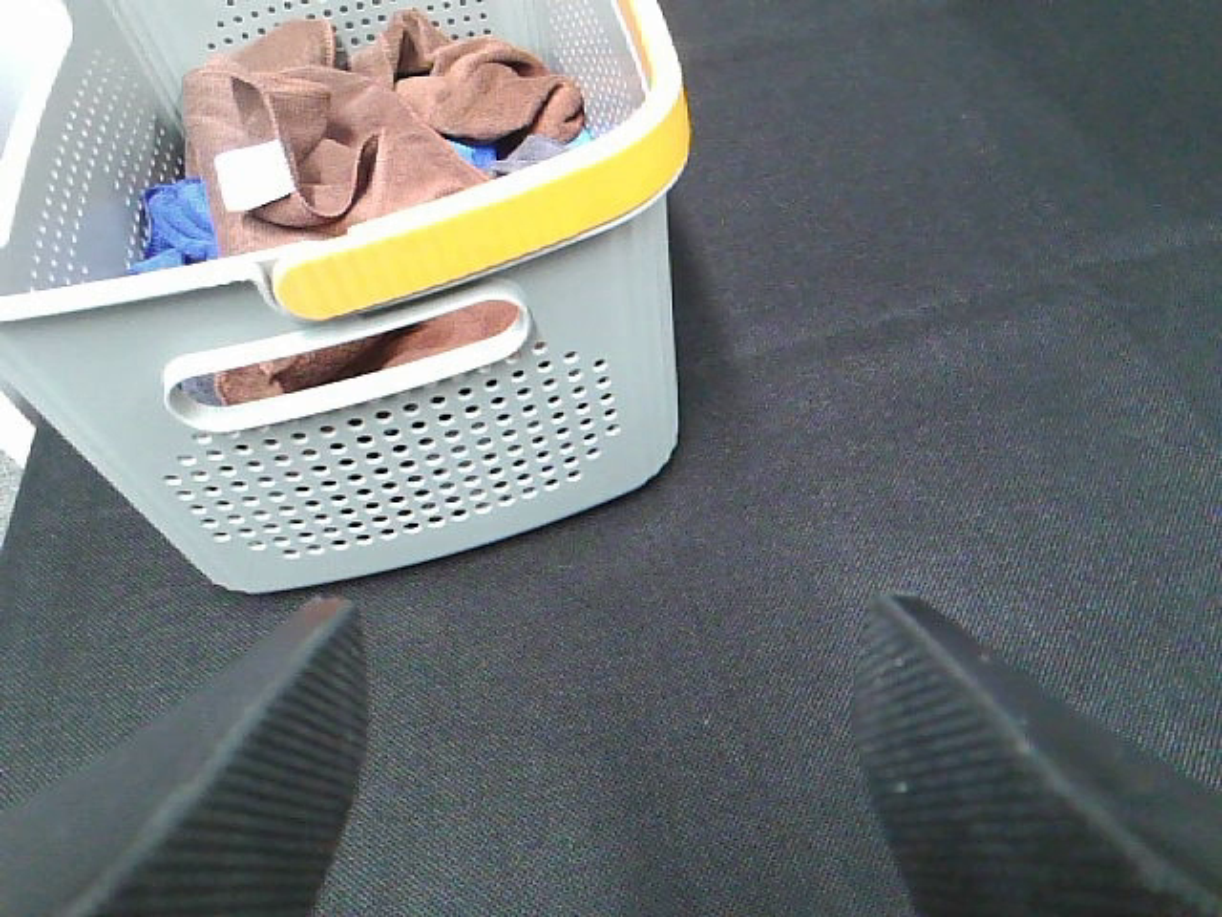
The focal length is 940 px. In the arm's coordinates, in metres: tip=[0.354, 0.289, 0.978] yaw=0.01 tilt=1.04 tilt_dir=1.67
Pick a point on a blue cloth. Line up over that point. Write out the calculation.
Blue cloth: at (170, 220)
Going straight down, the gripper lands: below the image
Offset right in the image: about -0.247 m
Offset up in the image: about 0.331 m
Image right, in the arm's axes = (cos(yaw), sin(yaw)) = (cos(0.01), sin(0.01)) = (1.000, 0.010)
Image up, in the arm's axes = (-sin(yaw), cos(yaw)) = (-0.010, 1.000)
Move = offset right * image right + offset up * image up = -0.247 * (1.000, 0.010) + 0.331 * (-0.010, 1.000) = (-0.250, 0.329) m
Goal = tip + move = (0.354, 0.289) + (-0.250, 0.329) = (0.104, 0.618) m
Length of the move = sqrt((-0.250)^2 + 0.329^2) = 0.413 m
Lined up before the move (within 0.02 m)? 0.413 >= 0.02, so no
